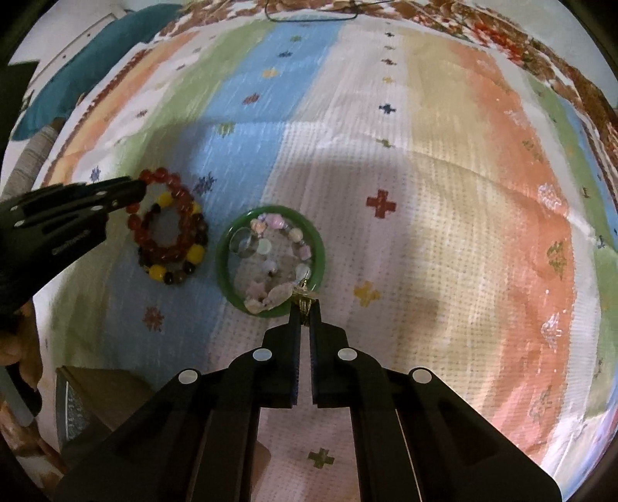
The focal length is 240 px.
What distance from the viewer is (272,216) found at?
0.512 ft

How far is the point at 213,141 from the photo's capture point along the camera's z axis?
193 mm

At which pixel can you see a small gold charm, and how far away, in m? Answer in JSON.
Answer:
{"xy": [303, 297], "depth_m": 0.116}

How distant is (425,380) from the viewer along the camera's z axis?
2.48 inches

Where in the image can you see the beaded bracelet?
(169, 247)

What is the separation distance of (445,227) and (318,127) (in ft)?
0.422

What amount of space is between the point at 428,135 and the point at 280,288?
0.584 ft

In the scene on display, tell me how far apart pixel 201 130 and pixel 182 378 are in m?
0.225

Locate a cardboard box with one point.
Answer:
(96, 393)

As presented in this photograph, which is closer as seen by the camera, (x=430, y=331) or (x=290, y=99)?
(x=430, y=331)

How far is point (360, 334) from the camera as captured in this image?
0.430ft

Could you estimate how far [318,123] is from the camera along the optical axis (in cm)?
18.4

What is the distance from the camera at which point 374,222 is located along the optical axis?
150mm

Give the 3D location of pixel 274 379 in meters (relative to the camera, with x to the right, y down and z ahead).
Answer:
(-0.011, 0.042, 0.070)

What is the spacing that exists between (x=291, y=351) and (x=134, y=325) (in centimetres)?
14.7

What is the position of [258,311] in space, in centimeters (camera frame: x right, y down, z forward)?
(-2.9, 3.5, 13.5)

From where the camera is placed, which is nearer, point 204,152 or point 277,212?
point 277,212

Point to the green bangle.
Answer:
(223, 245)

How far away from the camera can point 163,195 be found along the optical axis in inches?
7.01

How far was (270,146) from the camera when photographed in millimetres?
181

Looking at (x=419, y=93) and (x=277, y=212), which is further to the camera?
(x=419, y=93)
